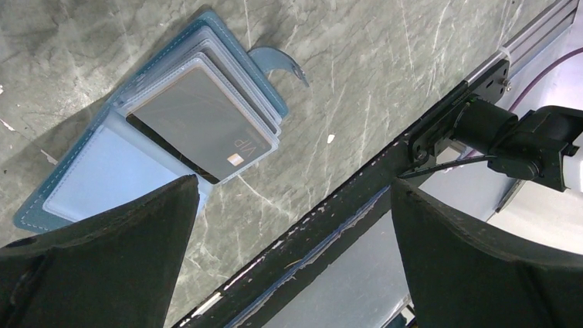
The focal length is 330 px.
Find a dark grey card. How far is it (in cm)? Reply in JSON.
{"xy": [192, 114], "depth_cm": 20.5}
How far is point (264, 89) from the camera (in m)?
0.247
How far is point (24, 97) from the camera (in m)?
0.170
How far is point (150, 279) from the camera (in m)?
0.105
